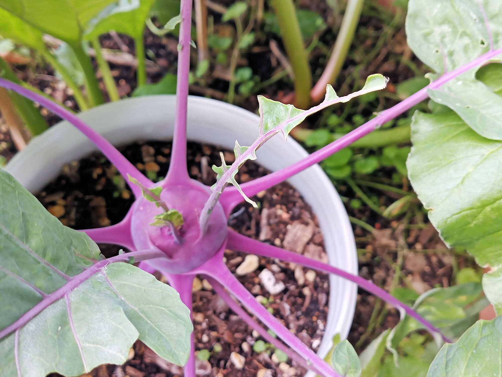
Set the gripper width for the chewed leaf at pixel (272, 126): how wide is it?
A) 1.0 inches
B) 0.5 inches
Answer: A
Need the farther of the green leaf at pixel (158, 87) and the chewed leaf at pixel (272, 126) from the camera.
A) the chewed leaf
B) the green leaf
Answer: B
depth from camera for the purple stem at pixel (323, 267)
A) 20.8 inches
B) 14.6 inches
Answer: B
